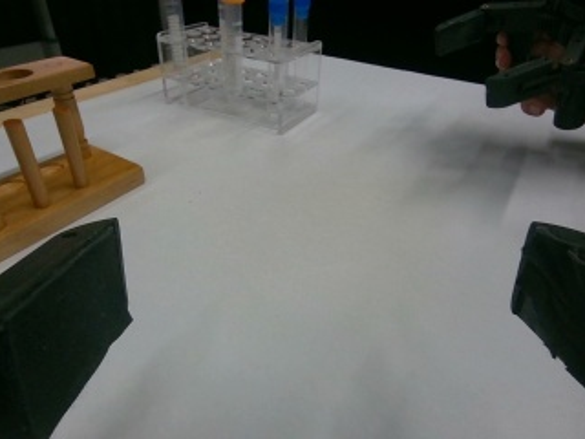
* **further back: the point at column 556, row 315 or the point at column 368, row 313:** the point at column 368, row 313
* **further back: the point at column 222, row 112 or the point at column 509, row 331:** the point at column 222, row 112
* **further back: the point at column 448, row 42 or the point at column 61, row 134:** the point at column 448, row 42
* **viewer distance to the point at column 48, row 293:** 0.064 m
